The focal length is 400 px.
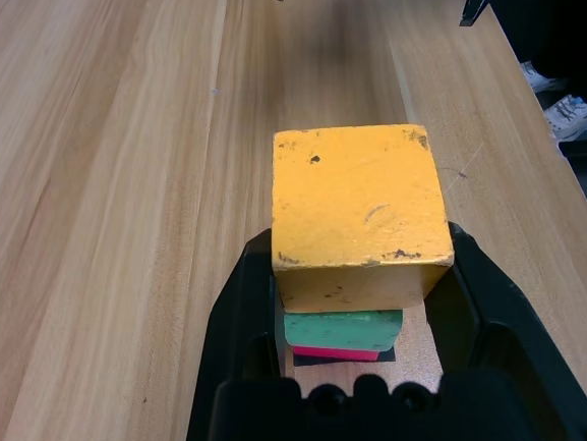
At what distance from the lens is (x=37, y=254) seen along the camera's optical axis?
244mm

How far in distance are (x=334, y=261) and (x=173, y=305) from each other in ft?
0.50

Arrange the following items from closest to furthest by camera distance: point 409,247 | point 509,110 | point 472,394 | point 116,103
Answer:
point 472,394
point 409,247
point 509,110
point 116,103

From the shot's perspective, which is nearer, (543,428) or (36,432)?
(543,428)

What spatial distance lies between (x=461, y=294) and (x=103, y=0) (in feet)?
1.49

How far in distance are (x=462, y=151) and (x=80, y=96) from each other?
29.3 cm

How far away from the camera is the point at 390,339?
5.56 inches

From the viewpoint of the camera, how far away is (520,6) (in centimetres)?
155.6

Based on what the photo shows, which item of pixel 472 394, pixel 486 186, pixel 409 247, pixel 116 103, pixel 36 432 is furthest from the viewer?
pixel 116 103

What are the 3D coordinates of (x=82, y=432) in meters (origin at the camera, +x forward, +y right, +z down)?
(0.189, -0.100, 0.101)

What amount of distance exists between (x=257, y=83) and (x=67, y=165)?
0.15 metres

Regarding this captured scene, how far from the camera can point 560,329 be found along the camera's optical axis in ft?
0.64

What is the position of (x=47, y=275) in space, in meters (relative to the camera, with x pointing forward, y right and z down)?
(0.235, -0.146, 0.033)

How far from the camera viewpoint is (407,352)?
0.20m

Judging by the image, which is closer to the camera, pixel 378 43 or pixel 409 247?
pixel 409 247

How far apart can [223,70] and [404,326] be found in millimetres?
241

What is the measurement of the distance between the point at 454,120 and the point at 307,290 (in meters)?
0.22

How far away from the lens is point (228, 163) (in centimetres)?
27.1

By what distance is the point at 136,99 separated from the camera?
313 millimetres

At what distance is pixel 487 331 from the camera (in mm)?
80

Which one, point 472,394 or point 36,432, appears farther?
point 36,432

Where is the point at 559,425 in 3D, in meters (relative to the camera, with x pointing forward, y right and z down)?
(0.063, 0.042, 0.032)

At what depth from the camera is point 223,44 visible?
0.34 m
